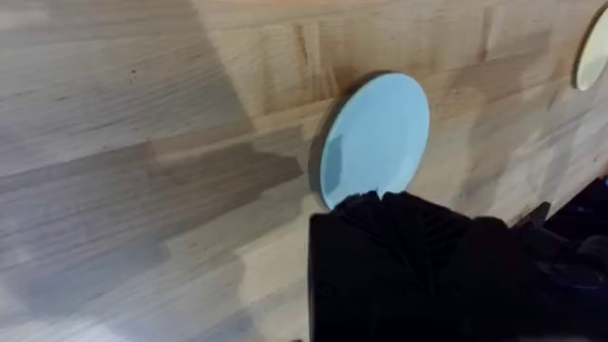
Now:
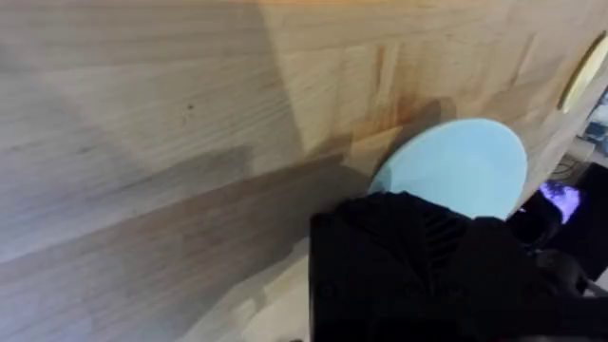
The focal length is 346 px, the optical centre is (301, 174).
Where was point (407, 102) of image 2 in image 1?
[344, 73]
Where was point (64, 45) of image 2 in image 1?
[40, 29]
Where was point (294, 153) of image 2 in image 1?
[235, 112]
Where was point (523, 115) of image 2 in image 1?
[517, 92]
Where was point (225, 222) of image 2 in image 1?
[183, 166]
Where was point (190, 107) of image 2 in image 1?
[133, 72]
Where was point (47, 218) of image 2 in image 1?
[43, 144]
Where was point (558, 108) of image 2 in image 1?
[573, 86]
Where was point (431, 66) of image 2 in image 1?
[363, 40]
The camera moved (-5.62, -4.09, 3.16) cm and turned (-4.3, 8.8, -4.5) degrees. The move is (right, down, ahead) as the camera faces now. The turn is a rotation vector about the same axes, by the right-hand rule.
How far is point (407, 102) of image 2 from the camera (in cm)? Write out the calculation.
In image 1: (344, 73)
Lens distortion: small
Without the rotation = (344, 73) rotated by (4.3, -8.8, 4.5) degrees = (300, 47)
Shift in x = 300 - 407 = -107 px
Pixels from centre = 300 - 301 = -1 px
Depth = (focal length * move right - pixels from centre * move ahead) / shift = (346 * (-5.62) - (-1) * 3.16) / (-107) = (-1944.52 - (-3.16)) / (-107) = -1941.36 / (-107) = 18.1 cm
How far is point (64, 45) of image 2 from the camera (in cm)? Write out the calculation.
In image 1: (40, 29)
Lens distortion: small
Without the rotation = (40, 29) rotated by (4.3, -8.8, 4.5) degrees = (-53, -53)
Shift in x = -53 - 64 = -117 px
Pixels from centre = -53 - 301 = -354 px
Depth = (focal length * move right - pixels from centre * move ahead) / shift = (346 * (-5.62) - (-354) * 3.16) / (-117) = (-1944.52 - (-1118.64)) / (-117) = -825.88 / (-117) = 7.1 cm
